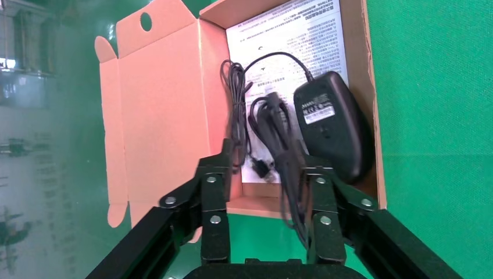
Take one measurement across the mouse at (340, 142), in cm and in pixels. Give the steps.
Physical size ≈ 9.5 cm
Opposite edges: (310, 81), (358, 178)
Apparent size = √((358 - 310)² + (178 - 81)²) = 108 px
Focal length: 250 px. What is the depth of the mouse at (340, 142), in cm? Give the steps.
Depth = focal length · physical size / apparent size = 250 · 9.5 / 108 = 22.0 cm
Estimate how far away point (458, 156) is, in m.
0.20
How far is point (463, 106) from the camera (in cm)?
19.7
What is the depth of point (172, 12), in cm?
32.3
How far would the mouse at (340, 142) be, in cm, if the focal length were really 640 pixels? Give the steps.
Depth = focal length · physical size / apparent size = 640 · 9.5 / 108 = 56.3 cm
